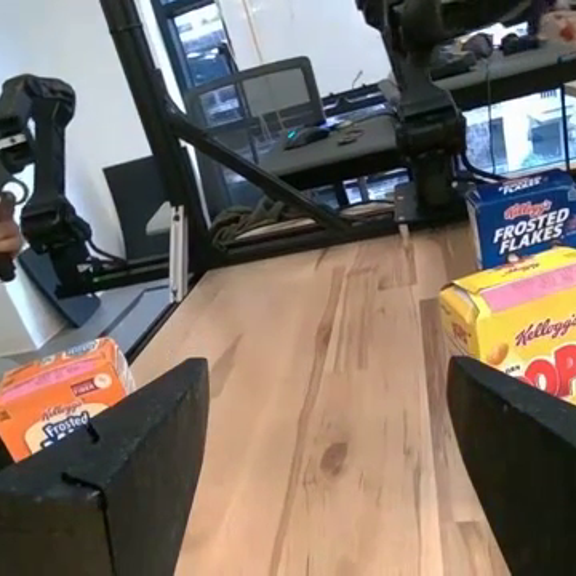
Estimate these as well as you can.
The orange box located at (56, 391) — depth, in centimeters? Answer in JSON.
Answer: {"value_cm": 29.5}
How far sideways must you move the gripper to be aligned with the orange box located at (56, 391), in centimeters? Answer in JSON. Use signs: + is right.
Answer: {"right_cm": -14.1}
quick one: wrist camera frame, up or down for the fingers to point at the orange box located at (56, 391)
Answer in JSON.
Answer: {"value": "down"}
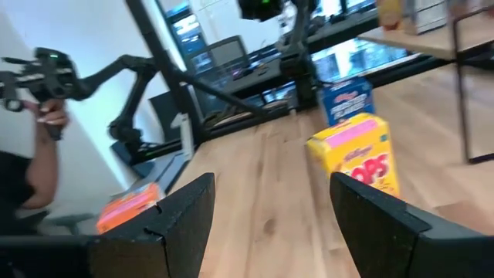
The orange box located at (124, 208) — depth, in centimeters? Answer in JSON.
Answer: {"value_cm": 29.1}
How far sideways must you move the gripper to be aligned with the orange box located at (124, 208), in centimeters? Answer in JSON. Positive means right.
Answer: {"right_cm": -15.9}
quick one: wrist camera frame, up or down for the fingers to point at the orange box located at (124, 208)
Answer in JSON.
Answer: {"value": "down"}
